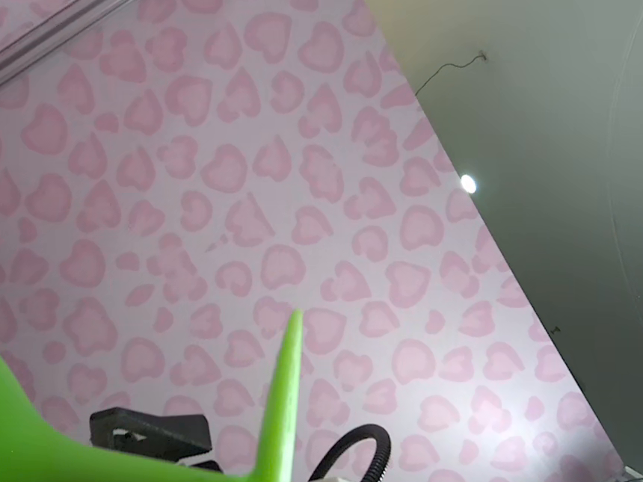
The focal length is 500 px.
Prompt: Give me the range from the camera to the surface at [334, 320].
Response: Approximately 82.0 centimeters.

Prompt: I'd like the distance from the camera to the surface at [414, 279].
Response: Approximately 84.3 centimeters.

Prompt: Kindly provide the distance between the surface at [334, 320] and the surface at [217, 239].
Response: Approximately 22.5 centimeters.

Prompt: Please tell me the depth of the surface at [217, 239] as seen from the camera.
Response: Approximately 78.5 centimeters.

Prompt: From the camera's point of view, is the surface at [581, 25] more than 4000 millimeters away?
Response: No.

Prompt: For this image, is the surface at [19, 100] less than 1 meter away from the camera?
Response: Yes.

